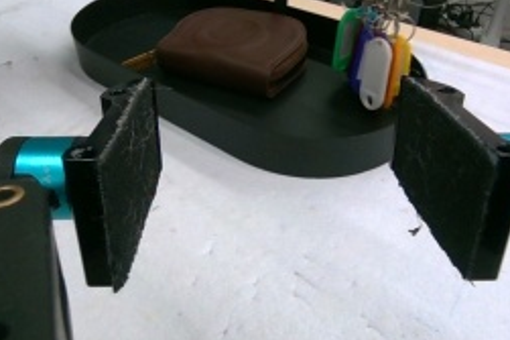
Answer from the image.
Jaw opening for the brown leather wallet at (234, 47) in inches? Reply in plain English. Around 4.3 inches across.
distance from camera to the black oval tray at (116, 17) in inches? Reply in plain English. Estimated at 16.7 inches.
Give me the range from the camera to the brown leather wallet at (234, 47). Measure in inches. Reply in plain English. It's roughly 12.9 inches from the lens.
